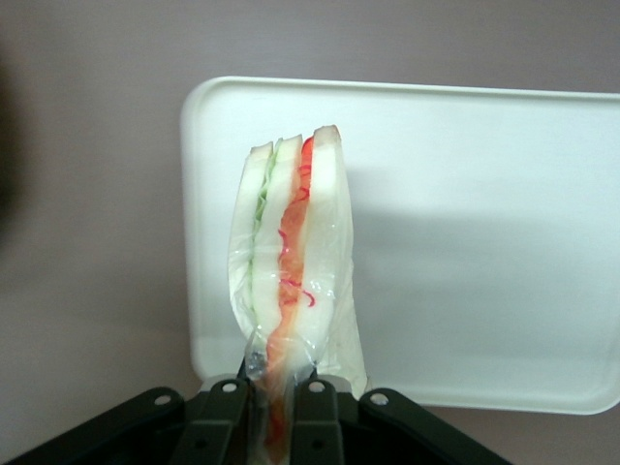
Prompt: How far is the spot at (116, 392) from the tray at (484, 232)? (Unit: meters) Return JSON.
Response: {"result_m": 0.364}

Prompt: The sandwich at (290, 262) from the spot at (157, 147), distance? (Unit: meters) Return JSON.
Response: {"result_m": 0.213}

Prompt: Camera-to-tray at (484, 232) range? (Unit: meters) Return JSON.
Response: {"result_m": 0.296}

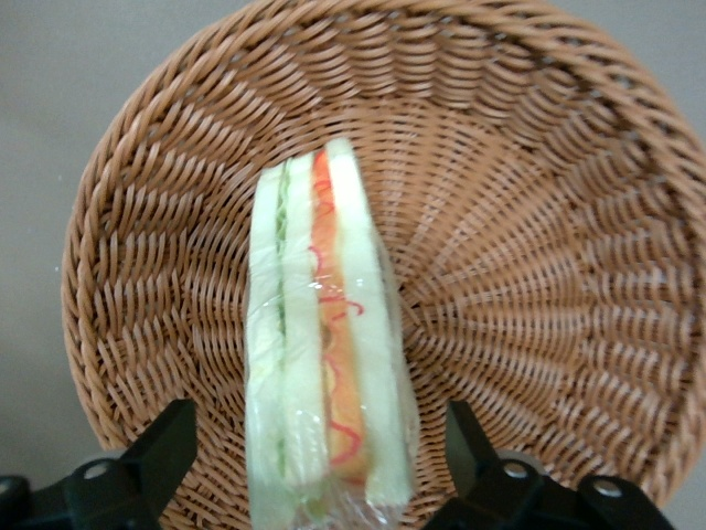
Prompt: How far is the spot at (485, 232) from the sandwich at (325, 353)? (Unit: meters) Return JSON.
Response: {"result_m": 0.120}

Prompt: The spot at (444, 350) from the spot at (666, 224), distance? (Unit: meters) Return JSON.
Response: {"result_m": 0.117}

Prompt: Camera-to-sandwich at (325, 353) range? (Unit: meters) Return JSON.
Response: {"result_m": 0.136}

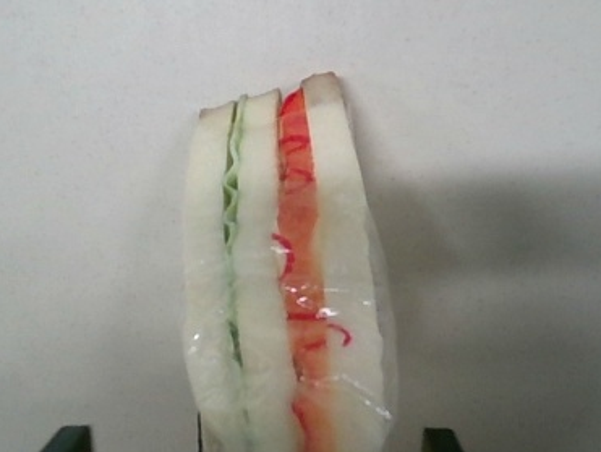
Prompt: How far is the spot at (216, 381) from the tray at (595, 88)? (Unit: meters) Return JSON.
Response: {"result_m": 0.139}

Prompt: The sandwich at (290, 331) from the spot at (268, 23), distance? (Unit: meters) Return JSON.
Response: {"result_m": 0.102}

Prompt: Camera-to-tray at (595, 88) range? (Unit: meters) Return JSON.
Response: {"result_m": 0.187}

